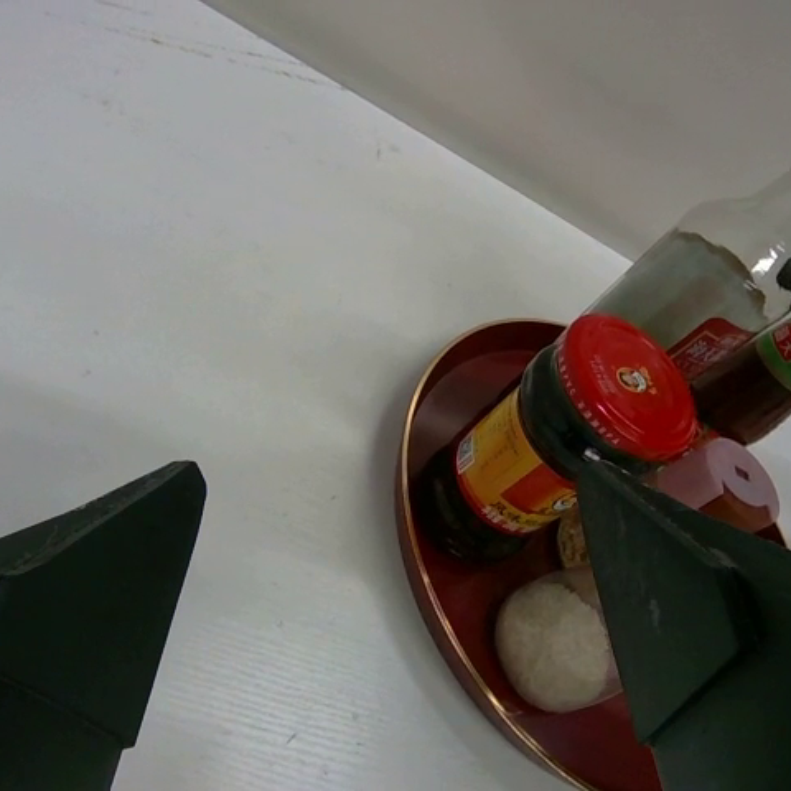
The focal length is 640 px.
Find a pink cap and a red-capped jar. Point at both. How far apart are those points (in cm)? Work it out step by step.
Pink cap: at (722, 482), depth ~ 29.6 cm
Red-capped jar: at (602, 396), depth ~ 24.1 cm
Difference in the image plane ~ 8.2 cm
Depth difference = 29.6 - 24.1 = 5.5 cm
Straight-line distance = sqrt(difference in the image plane**2 + depth difference**2) = sqrt(8.2**2 + 5.5**2) = 9.9 cm
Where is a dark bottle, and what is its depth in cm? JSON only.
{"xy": [767, 379], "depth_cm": 34.6}
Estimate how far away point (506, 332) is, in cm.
42.8
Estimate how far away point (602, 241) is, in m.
0.640
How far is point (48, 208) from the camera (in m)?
0.334
